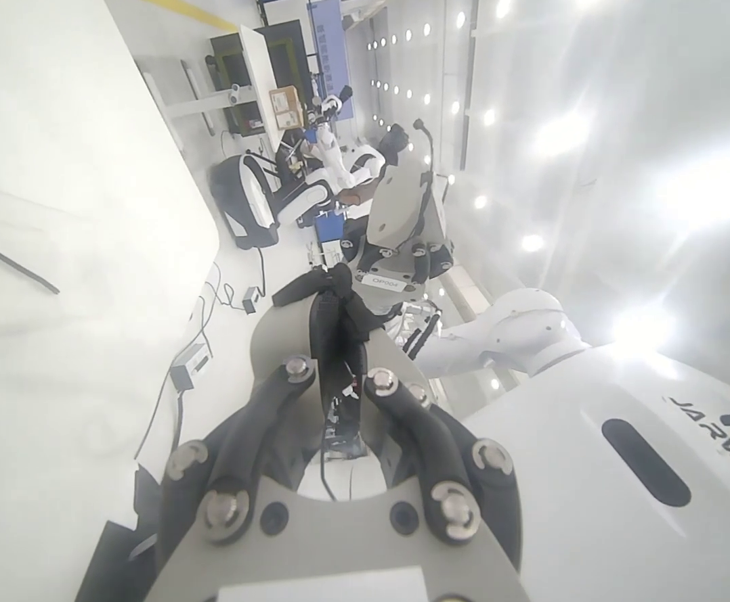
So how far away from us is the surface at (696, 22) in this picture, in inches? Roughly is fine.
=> 110 in.
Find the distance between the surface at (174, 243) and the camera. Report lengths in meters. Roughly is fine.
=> 0.46 m.
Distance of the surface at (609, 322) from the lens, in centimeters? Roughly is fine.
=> 399 cm.
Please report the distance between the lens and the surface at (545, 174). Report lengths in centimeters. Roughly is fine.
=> 430 cm.
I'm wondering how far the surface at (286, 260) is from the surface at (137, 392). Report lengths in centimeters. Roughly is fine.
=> 344 cm.
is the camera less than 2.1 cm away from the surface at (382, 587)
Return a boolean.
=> False
